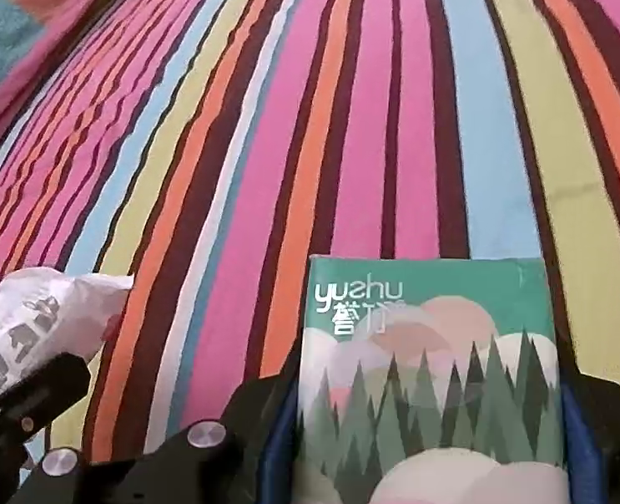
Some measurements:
How far is point (x=601, y=131) located from point (x=508, y=357)?
[1] 3 in
[2] 5 in
[3] 8 in
3
How far is point (x=467, y=216) located from point (x=436, y=377)?
[1] 6 in
[2] 3 in
[3] 28 in
[4] 13 in
1
How far is point (x=440, y=205) located from point (x=357, y=83)?
[1] 10 in
[2] 5 in
[3] 3 in
[4] 18 in
2
Which is the more faraway one, point (x=508, y=357) or point (x=601, y=131)?
[1] point (x=601, y=131)
[2] point (x=508, y=357)
1
